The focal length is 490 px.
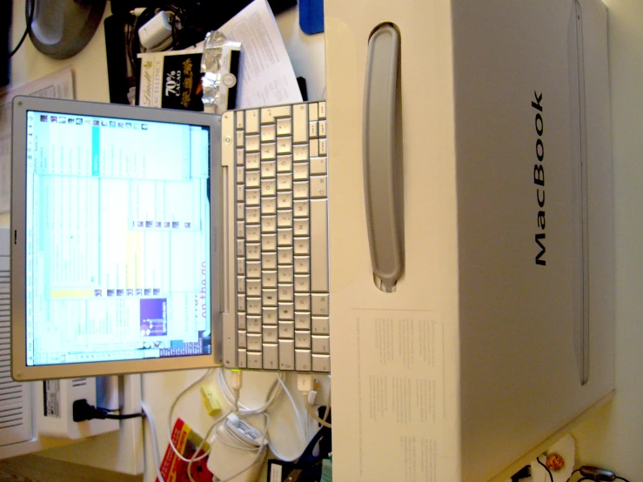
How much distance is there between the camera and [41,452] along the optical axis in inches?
39.3

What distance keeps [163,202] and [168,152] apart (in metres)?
0.07

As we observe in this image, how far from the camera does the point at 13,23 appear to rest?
1.23m

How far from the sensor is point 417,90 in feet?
1.21

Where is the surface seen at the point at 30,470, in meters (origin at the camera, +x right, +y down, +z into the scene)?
(-0.67, 0.53, 1.13)

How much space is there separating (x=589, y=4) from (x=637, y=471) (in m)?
0.53

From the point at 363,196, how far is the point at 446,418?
6.9 inches

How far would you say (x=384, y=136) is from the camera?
14.5 inches

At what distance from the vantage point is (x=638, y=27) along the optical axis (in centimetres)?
58

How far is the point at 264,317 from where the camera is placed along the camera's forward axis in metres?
0.66

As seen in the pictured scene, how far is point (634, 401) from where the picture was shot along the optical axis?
58 centimetres

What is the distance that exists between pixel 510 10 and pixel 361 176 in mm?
187

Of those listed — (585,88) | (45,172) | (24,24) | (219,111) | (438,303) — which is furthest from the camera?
(24,24)

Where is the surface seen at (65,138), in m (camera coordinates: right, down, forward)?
(-0.34, -0.13, 0.65)

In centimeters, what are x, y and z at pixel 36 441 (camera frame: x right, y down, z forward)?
(-50, 35, 86)

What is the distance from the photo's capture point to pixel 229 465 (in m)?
0.74

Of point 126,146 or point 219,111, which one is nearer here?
point 126,146

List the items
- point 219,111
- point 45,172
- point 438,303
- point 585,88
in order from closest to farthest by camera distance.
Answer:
point 438,303 < point 585,88 < point 45,172 < point 219,111

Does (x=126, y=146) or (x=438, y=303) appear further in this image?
(x=126, y=146)

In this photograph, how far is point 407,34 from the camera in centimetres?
37

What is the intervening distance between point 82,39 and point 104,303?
0.67m

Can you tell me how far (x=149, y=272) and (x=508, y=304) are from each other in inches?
18.7

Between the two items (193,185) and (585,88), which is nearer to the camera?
(585,88)
